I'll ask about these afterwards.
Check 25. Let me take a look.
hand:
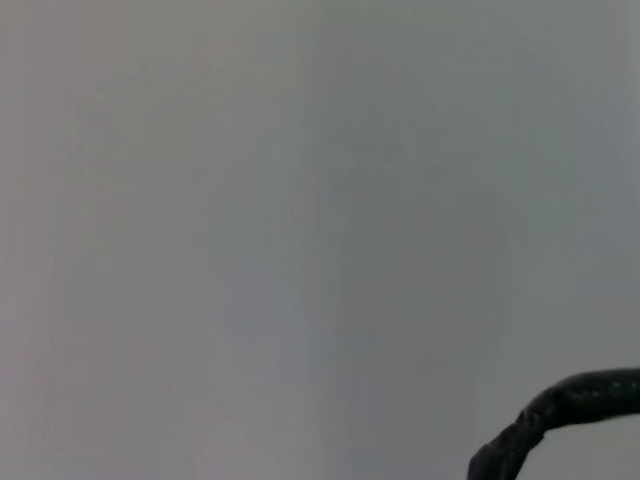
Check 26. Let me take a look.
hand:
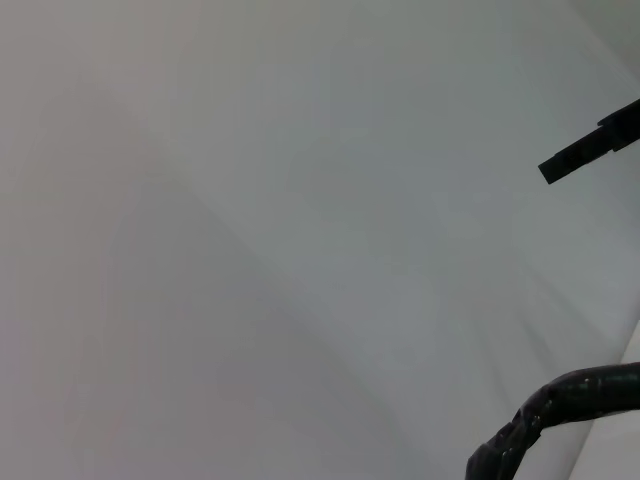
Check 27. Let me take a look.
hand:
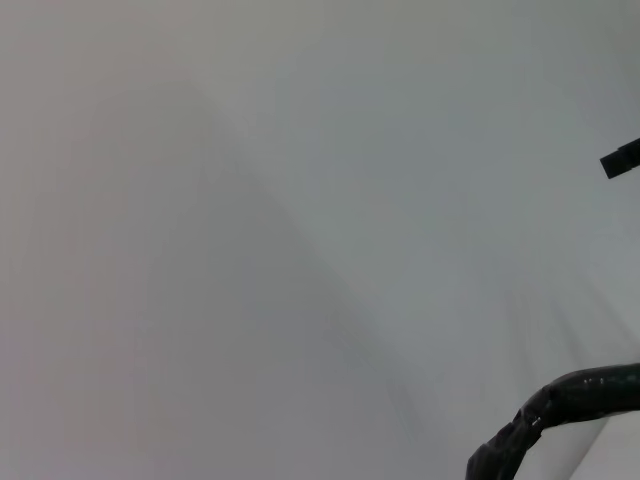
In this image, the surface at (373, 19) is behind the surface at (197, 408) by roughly 4.4 inches.
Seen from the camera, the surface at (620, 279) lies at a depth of 21.1 inches.
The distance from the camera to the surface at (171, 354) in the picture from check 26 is 14.1 inches.
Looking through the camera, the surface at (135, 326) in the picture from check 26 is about 13.9 inches away.
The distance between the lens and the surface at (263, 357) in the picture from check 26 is 15.3 inches.
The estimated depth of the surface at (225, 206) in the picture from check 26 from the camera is 15.9 inches.
